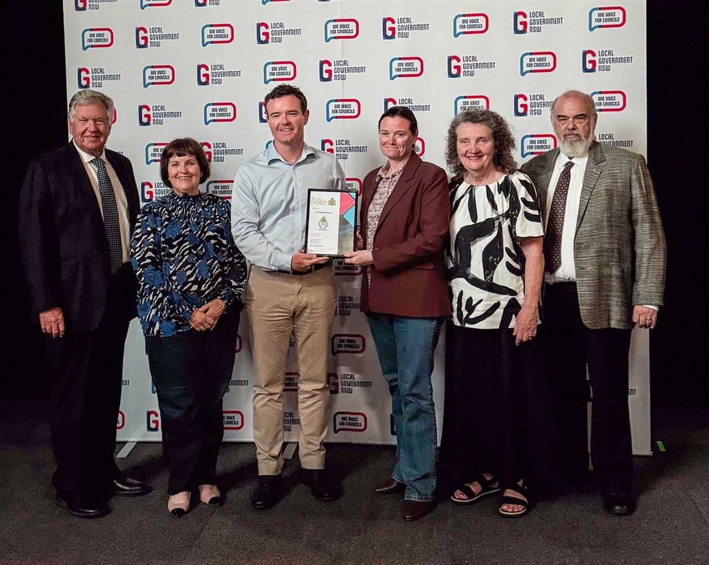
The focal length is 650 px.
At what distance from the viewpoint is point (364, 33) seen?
131 inches

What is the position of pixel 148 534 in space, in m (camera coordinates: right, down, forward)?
(-0.80, 0.98, 2.54)

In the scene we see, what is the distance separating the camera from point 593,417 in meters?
2.73

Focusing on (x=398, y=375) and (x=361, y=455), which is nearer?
(x=398, y=375)

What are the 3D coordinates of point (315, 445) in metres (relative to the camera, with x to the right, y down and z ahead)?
(-0.17, 0.71, 2.86)

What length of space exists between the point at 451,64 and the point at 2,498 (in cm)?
294

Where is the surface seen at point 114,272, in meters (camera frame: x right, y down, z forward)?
(-1.01, -0.04, 2.75)

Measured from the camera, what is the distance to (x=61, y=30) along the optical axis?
153 inches

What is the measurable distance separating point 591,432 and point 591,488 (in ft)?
1.19

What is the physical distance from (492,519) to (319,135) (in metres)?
2.02

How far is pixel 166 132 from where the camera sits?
349 cm

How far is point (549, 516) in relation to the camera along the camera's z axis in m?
2.62

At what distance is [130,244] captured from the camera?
9.20 feet

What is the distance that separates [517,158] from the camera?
3.34 m

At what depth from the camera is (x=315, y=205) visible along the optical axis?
2.63 metres

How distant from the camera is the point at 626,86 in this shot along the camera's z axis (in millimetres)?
3189

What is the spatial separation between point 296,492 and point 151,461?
2.93 ft

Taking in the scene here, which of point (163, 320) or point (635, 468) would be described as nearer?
point (163, 320)

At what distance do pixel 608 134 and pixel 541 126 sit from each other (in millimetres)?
326

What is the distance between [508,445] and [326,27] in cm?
222

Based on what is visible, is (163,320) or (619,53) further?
(619,53)
